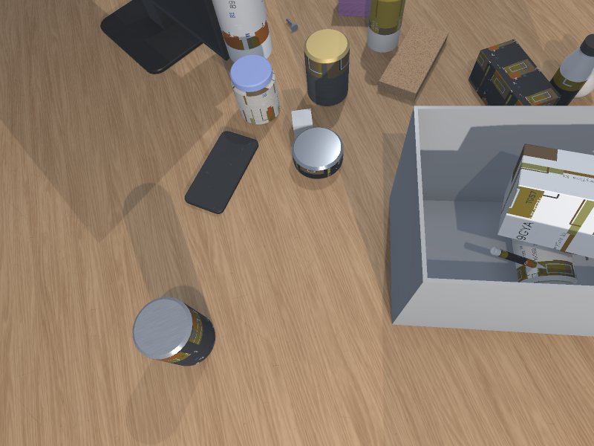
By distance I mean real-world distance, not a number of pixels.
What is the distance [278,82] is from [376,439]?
61.3cm

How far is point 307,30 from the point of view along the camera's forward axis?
0.809 m

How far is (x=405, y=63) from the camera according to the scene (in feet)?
2.372

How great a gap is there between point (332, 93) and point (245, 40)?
0.632 ft

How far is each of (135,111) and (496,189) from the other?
648mm

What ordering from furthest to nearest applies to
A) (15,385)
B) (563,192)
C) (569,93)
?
(569,93), (15,385), (563,192)

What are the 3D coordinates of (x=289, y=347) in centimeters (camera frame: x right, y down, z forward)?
(-1.0, 17.5, 56.1)

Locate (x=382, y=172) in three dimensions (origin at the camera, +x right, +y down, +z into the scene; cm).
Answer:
(14.1, -8.4, 66.2)

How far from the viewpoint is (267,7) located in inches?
33.39

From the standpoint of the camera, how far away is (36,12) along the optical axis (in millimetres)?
909

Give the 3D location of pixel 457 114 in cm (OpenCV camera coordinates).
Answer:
(17.7, -12.0, 44.2)

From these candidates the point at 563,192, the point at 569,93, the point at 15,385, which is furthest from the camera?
the point at 569,93

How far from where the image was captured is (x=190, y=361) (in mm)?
529

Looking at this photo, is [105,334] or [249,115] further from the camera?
[249,115]

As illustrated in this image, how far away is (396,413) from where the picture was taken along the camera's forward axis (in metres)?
0.516

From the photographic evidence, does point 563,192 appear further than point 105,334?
No

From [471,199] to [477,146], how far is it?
14.6cm

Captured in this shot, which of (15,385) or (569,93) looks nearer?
(15,385)

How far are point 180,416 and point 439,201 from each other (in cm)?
49.1

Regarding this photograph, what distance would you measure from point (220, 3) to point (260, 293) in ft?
1.582

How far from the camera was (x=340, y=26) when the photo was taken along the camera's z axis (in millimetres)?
806

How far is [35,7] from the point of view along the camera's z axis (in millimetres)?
916

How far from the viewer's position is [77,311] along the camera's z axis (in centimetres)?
61.1
